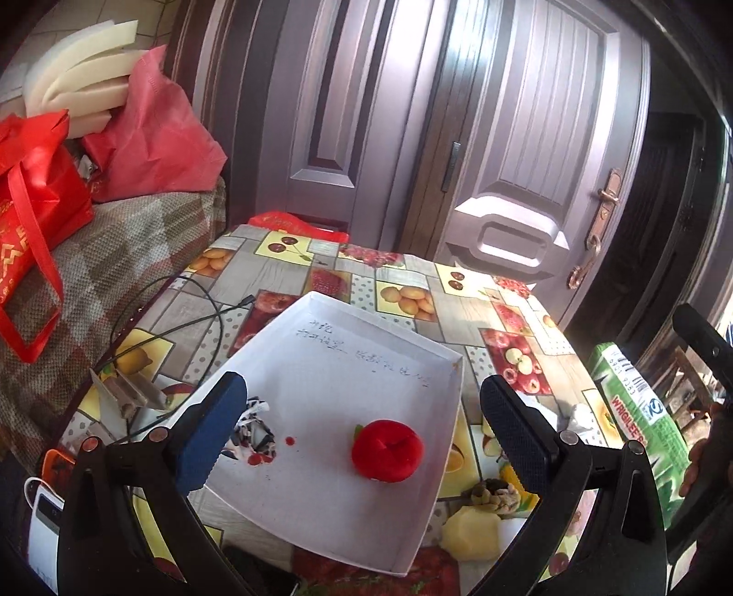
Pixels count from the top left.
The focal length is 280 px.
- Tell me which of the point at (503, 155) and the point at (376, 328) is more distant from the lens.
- The point at (503, 155).
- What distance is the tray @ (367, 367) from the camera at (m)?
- 0.380 meters.
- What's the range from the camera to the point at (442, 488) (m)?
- 0.253 meters.
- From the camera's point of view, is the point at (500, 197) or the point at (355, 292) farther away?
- The point at (500, 197).
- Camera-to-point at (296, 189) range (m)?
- 0.861 meters.
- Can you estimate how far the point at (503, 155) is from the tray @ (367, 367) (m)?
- 0.806 meters.
